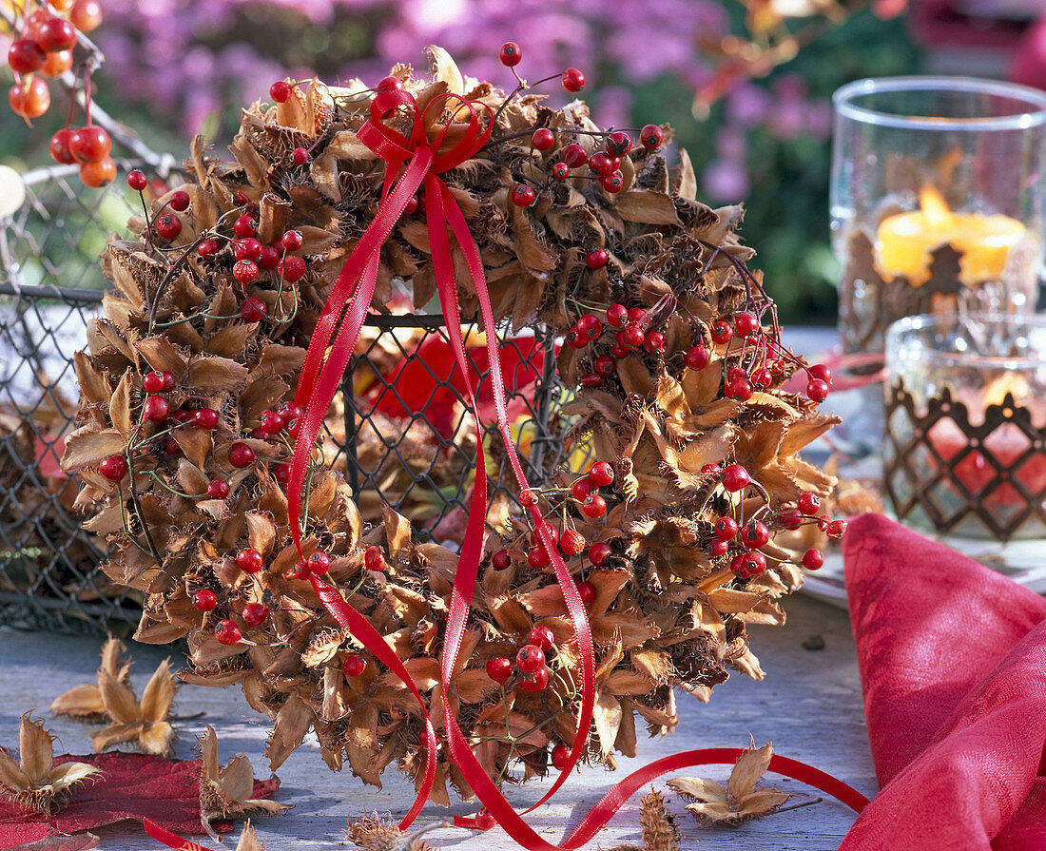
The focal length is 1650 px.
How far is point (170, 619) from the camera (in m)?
0.466
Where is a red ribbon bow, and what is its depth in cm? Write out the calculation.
Pixel: (466, 577)
Endpoints: (377, 96), (575, 843)
Span in pixels = √((575 − 377)² + (843 − 96)²) = 773 px
Real span ≈ 21.6 cm
Distance from the camera = focal length × real span / span in pixels = 1650 × 21.6 / 773 = 46.1 cm
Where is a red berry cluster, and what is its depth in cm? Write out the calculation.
Pixel: (762, 524)
Endpoints: (723, 514), (841, 536)
Span in pixels = √((841 − 723)² + (536 − 514)²) = 120 px
Real span ≈ 3.5 cm
Distance from the camera = focal length × real span / span in pixels = 1650 × 3.5 / 120 = 48.1 cm
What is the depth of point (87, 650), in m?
0.593
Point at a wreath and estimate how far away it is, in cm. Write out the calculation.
Pixel: (575, 536)
Endpoints: (105, 264), (784, 594)
Span in pixels = √((784 − 105)² + (594 − 264)²) = 755 px
Real span ≈ 21.7 cm
Distance from the camera = focal length × real span / span in pixels = 1650 × 21.7 / 755 = 47.4 cm
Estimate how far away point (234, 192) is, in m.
0.479
